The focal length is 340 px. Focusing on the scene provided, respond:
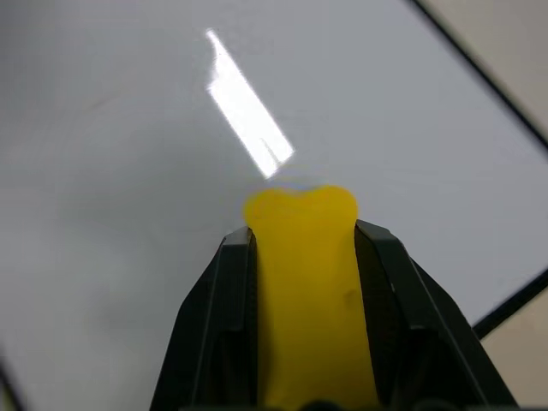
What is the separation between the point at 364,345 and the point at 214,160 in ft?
0.25

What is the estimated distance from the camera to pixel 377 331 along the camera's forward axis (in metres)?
0.07

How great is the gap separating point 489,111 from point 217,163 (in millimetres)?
99

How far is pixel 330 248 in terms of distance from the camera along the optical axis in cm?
8.9

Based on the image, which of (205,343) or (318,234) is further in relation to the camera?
(318,234)

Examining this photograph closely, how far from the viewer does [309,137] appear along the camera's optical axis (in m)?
0.12

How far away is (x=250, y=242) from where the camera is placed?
8.6 centimetres

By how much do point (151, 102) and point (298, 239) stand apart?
7.6 centimetres

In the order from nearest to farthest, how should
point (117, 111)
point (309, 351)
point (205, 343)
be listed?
1. point (205, 343)
2. point (309, 351)
3. point (117, 111)

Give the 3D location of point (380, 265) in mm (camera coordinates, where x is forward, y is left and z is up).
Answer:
(74, -24, -13)

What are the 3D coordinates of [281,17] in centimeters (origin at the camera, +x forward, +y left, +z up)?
(12.8, -0.4, 7.2)

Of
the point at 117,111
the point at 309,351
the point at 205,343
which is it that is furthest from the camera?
the point at 117,111

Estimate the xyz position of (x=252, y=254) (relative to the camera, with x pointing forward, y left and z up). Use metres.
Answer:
(0.084, 0.004, -0.012)

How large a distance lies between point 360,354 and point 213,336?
0.04 meters

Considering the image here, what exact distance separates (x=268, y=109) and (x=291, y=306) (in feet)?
0.24

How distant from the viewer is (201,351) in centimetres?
6.0

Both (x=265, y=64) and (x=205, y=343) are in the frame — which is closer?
(x=205, y=343)

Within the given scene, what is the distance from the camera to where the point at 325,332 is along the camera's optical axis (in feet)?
0.27

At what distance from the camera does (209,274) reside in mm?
74

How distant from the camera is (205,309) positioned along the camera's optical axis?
6.6 centimetres

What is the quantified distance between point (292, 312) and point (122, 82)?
10.2 centimetres

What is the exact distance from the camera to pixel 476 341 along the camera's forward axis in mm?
61
